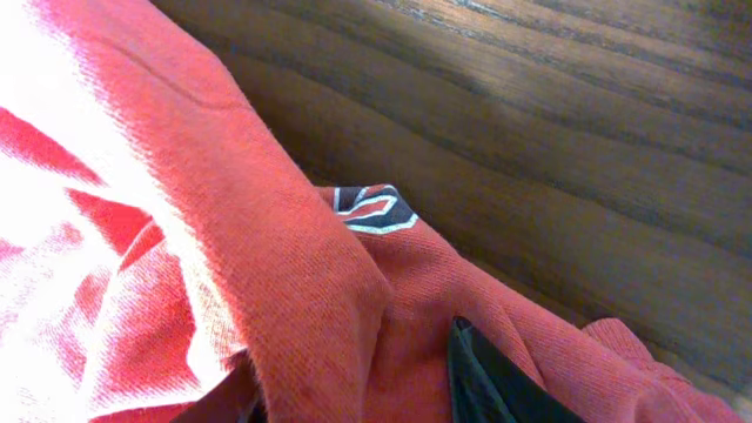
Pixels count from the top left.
offset from gripper axis to the red fabric at (123, 128) (cm; use signs: + is right and down) = -5.4, -5.3
end effector to the red fabric at (123, 128) axial (cm) = 1.0
